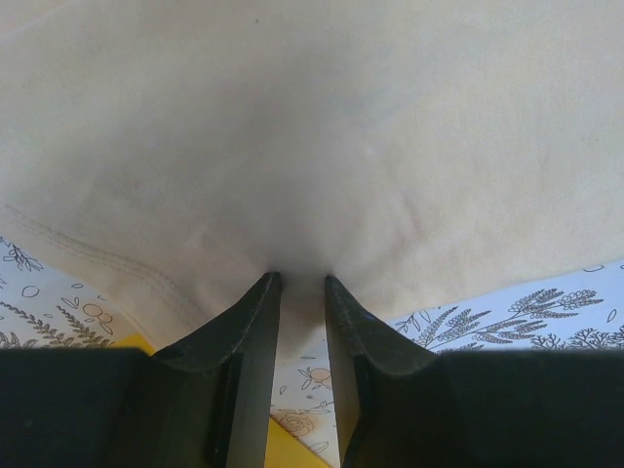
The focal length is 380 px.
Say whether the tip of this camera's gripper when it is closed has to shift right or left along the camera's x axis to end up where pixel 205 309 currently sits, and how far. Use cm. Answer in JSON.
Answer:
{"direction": "left", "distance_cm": 4.0}

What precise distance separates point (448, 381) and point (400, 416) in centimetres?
1.4

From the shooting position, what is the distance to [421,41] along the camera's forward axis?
0.325 ft

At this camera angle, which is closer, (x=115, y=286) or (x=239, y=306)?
(x=239, y=306)

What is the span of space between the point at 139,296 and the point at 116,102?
7.7 centimetres

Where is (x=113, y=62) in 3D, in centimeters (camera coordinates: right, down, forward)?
(-5.6, -5.1, 11.1)

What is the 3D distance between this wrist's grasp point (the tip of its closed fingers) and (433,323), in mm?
59

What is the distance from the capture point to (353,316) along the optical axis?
0.325 feet

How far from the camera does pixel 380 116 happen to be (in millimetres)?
112

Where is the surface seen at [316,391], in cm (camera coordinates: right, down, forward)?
(0.6, 7.9, 19.5)

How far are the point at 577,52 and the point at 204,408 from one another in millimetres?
119

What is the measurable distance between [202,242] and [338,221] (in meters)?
0.05

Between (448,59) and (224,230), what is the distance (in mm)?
89

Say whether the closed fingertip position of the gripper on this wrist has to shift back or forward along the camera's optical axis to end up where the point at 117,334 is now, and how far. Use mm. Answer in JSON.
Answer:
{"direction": "forward", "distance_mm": 29}

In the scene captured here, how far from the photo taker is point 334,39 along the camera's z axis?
3.96 inches

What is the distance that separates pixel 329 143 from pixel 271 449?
0.17 m

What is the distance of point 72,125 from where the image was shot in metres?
0.12

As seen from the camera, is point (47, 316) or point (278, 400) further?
point (278, 400)

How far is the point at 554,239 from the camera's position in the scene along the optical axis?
0.13m

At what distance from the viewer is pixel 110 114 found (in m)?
0.12

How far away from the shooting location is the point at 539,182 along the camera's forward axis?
118 millimetres

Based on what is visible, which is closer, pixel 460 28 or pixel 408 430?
pixel 408 430

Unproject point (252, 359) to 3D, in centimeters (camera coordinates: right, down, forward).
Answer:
(-1.0, 2.3, 7.1)

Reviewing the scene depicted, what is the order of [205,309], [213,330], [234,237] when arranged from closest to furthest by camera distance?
[213,330]
[234,237]
[205,309]

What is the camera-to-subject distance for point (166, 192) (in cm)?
13.1

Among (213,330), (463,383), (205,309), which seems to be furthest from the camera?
(205,309)

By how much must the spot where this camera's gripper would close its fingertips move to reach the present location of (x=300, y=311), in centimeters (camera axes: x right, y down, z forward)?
(0.0, 1.2, 0.8)
